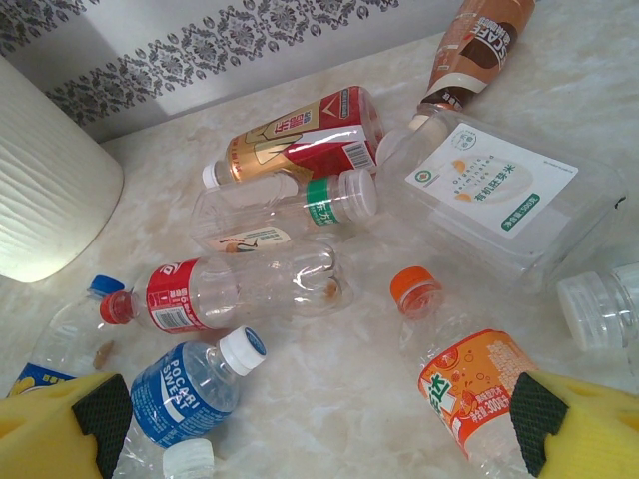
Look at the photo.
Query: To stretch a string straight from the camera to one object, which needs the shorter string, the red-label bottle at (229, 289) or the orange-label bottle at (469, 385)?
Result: the orange-label bottle
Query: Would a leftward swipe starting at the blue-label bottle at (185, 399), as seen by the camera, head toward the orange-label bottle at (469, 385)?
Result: no
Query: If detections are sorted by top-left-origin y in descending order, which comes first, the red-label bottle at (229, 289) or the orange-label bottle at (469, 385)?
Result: the orange-label bottle
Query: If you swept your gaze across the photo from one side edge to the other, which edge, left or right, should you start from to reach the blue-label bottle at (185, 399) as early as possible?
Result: left
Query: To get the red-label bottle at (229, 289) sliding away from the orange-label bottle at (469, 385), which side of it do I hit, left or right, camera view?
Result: right
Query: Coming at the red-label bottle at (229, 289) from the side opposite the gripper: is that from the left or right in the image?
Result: left
